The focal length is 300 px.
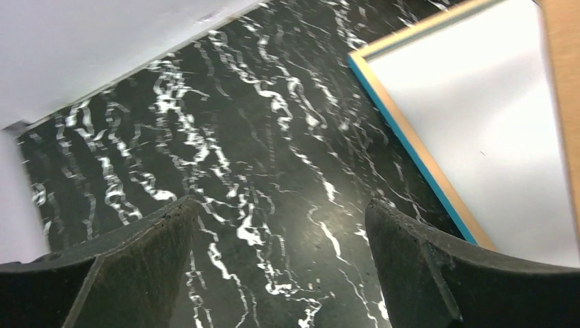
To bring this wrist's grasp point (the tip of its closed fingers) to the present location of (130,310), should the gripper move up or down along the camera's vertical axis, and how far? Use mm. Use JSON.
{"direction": "down", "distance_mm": 25}

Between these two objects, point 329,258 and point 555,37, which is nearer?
point 555,37

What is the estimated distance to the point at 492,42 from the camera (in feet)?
1.496

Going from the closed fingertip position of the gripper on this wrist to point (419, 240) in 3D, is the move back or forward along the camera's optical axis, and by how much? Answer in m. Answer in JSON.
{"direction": "back", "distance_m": 0.059}

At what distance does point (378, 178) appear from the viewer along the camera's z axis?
0.406 meters

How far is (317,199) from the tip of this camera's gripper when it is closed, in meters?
0.261

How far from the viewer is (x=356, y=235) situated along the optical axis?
384mm

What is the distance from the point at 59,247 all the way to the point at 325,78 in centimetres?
46.6

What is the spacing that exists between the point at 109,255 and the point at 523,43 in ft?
1.964

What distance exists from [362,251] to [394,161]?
0.133 meters

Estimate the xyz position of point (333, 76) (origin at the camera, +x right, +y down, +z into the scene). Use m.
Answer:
(0.077, -0.143, 0.469)

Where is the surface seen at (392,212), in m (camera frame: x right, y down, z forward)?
(0.043, 0.018, 0.119)

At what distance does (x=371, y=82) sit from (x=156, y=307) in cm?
41.4

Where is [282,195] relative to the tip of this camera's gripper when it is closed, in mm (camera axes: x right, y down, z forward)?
(-1, 21, 262)

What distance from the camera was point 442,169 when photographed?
39.4 cm

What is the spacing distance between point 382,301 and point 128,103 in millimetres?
483

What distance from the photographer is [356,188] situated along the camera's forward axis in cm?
40.5

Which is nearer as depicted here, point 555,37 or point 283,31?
point 555,37

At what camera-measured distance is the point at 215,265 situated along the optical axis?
1.274 ft

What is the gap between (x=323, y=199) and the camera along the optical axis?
40.4 centimetres

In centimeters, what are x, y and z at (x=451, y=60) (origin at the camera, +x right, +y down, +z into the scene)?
(25.8, -16.5, 45.3)

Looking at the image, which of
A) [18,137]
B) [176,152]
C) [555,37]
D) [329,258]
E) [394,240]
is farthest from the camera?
[18,137]

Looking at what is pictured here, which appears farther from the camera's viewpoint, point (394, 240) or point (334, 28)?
point (334, 28)

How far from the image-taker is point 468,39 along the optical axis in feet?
1.515

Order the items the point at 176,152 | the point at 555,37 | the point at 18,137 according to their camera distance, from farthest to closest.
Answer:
the point at 18,137 > the point at 176,152 > the point at 555,37

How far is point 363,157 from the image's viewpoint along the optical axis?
0.419 metres

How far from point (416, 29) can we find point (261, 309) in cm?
47.4
